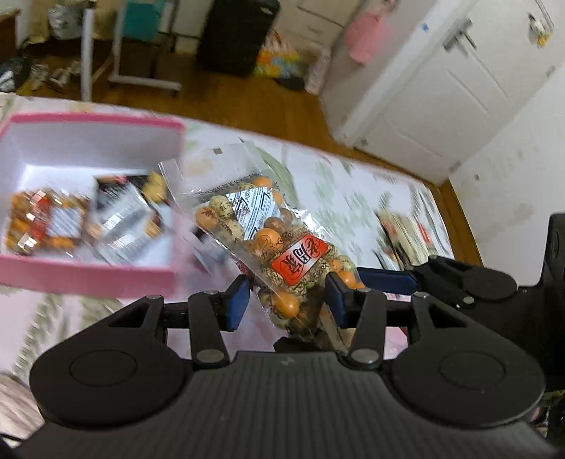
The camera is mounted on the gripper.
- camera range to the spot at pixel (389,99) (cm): 121.5
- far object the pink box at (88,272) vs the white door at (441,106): white door
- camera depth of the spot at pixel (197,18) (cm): 116.8
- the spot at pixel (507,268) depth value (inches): 46.5
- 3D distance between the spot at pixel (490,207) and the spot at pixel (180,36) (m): 2.273
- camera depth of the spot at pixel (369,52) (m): 1.149
